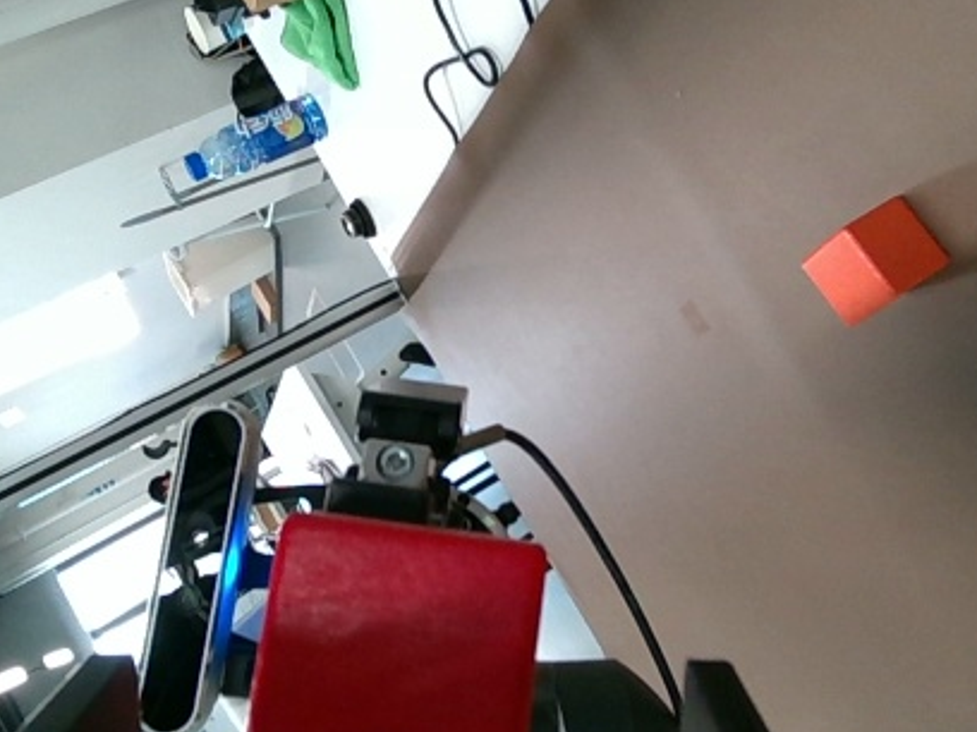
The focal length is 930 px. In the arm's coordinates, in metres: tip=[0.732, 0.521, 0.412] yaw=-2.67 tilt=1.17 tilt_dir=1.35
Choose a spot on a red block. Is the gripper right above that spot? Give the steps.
Red block: at (884, 254)
Where the gripper would land: right of the image
Offset right in the image: about -0.118 m
Offset up in the image: about -0.215 m
Image right, in the arm's axes = (cos(yaw), sin(yaw)) = (cos(-2.67), sin(-2.67)) = (-0.891, -0.454)
Image up, in the arm's axes = (-sin(yaw), cos(yaw)) = (0.454, -0.891)
Move = offset right * image right + offset up * image up = -0.118 * (-0.891, -0.454) + (-0.215) * (0.454, -0.891) = (0.008, 0.245) m
New position = tip + move = (0.732, 0.521) + (0.008, 0.245) = (0.740, 0.766) m
Distance to move = sqrt(0.008^2 + 0.245^2) = 0.245 m
Lined up (within 0.02 m)? 0.245 >= 0.02, so no
